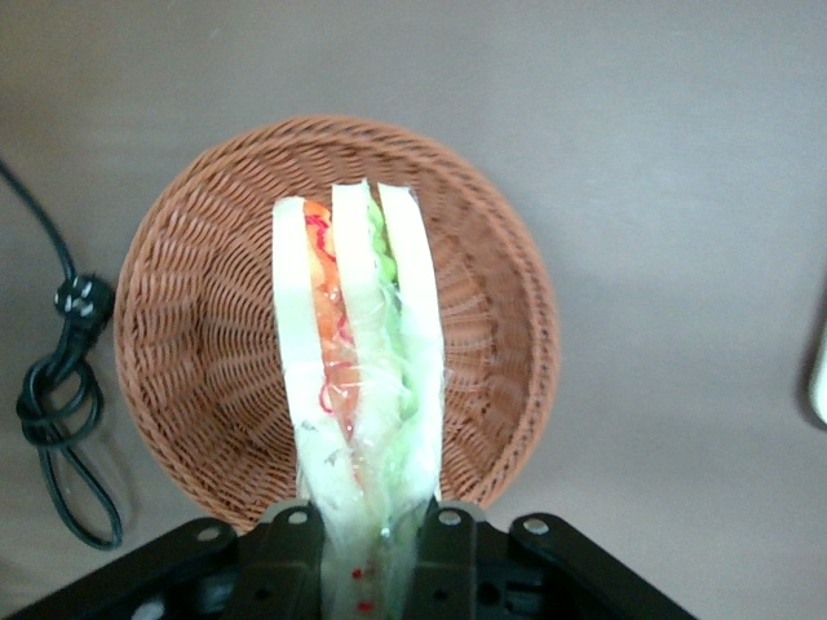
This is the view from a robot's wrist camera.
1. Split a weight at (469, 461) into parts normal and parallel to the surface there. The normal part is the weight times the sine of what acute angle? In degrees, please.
33
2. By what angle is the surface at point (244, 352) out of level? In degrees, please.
4
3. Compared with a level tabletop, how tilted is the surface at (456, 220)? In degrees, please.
62
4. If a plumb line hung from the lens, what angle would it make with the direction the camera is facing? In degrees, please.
9
